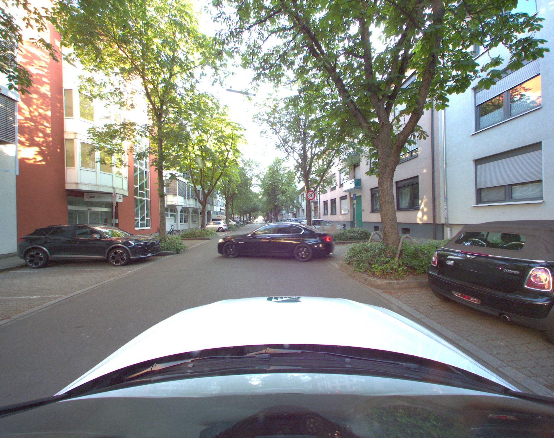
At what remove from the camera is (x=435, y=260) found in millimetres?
3642

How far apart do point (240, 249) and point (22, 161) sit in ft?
36.8

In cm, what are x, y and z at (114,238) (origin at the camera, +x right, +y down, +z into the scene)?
(-619, 77, 772)

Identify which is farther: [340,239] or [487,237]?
[340,239]

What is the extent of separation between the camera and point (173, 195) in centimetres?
2405

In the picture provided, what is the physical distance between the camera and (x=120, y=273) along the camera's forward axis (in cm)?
657

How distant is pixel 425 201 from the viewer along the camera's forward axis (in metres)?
11.3

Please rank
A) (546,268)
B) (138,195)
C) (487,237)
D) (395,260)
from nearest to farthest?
(546,268) → (487,237) → (395,260) → (138,195)

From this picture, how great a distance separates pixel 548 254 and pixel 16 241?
16.3 metres

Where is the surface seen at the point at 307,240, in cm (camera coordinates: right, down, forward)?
(98, 81, 755)

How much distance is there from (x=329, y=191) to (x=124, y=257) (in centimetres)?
2328

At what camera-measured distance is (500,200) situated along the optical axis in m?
7.92

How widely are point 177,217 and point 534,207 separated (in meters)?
29.9

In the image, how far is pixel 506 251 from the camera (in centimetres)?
275

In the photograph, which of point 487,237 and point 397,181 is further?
point 397,181

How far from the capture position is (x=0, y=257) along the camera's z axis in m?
8.61

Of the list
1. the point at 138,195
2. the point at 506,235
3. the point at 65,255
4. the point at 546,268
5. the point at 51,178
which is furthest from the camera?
the point at 138,195

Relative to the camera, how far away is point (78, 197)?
43.2 ft

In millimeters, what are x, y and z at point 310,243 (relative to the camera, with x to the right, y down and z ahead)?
(1067, 932, 7490)

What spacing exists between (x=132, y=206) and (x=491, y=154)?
76.3 feet

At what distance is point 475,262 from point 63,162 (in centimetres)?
1780

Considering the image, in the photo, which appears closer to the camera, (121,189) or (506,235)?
(506,235)

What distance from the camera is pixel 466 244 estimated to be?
3.22 meters
